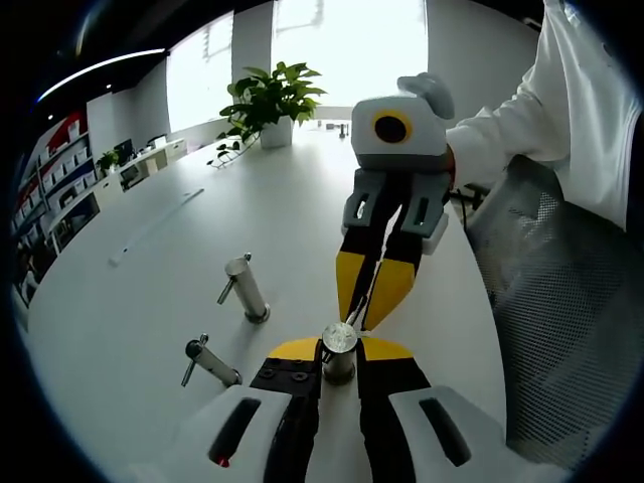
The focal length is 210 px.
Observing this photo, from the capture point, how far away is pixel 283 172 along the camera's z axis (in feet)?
1.651

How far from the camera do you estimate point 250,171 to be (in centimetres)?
52.7

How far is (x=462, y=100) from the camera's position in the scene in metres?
1.565

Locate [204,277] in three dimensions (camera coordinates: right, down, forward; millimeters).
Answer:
(-162, 39, 225)

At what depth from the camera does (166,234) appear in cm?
29.5

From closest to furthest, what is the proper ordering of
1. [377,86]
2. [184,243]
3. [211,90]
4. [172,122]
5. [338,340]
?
1. [338,340]
2. [184,243]
3. [377,86]
4. [211,90]
5. [172,122]

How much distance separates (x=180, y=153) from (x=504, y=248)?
3388 millimetres

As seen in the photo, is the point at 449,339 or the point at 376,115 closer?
the point at 376,115

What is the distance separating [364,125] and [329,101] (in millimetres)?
2430

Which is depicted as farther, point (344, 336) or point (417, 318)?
point (417, 318)

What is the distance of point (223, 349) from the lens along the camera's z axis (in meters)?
0.157

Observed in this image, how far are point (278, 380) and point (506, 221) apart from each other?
32.8 cm

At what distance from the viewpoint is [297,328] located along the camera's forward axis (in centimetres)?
18.1

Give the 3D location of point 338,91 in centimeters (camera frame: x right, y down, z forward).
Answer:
(2.6, -171.8, 190.8)

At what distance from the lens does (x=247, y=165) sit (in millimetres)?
579

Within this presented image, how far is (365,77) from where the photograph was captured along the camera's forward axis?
1.747 metres

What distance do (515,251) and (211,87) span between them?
142.87 inches

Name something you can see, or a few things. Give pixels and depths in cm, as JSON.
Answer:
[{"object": "gripped pin", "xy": [339, 341], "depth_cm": 11.1}, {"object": "potted plant", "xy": [272, 95], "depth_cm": 60.6}]
